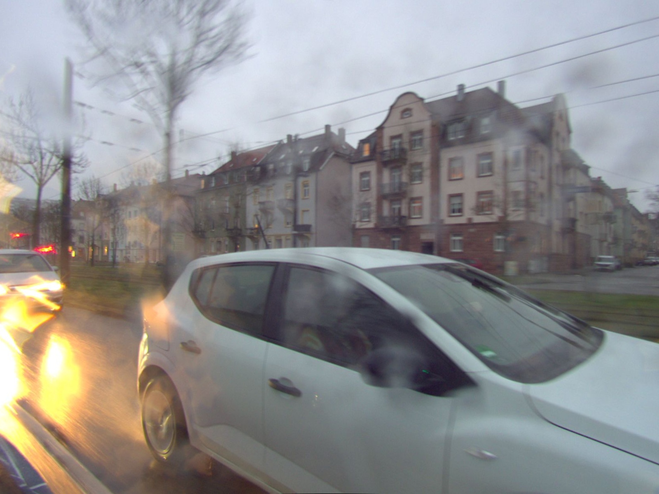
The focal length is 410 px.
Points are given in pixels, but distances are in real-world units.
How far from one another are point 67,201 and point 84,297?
4.83 meters

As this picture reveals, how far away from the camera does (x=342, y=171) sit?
54.3 m

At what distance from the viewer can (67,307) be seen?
458 inches

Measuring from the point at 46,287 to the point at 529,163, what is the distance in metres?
35.0

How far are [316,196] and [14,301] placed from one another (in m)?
42.1

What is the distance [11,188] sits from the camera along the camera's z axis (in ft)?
93.7

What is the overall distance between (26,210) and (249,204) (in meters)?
33.1

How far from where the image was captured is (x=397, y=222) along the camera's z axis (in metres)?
42.1

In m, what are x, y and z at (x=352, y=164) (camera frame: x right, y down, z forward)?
(2.72, -9.22, 46.98)

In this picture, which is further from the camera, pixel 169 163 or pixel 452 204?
pixel 452 204

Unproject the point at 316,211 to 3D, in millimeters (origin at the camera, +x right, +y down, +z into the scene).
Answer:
(-1522, -4302, 50880)

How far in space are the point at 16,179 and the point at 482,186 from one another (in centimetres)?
3739

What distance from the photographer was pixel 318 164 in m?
52.1

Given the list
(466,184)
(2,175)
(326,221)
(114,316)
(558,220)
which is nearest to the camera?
(114,316)

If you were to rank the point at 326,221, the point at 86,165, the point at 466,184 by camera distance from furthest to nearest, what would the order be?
the point at 326,221, the point at 466,184, the point at 86,165

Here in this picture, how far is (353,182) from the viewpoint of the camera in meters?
47.3

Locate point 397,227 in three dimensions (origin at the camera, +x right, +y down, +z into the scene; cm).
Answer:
(718, -203, 4282)

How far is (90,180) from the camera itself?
4404 centimetres

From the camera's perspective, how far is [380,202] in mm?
44373

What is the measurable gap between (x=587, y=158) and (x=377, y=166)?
3295 centimetres

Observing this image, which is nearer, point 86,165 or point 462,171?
point 86,165

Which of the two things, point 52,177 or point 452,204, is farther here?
point 452,204

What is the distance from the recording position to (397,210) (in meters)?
43.3
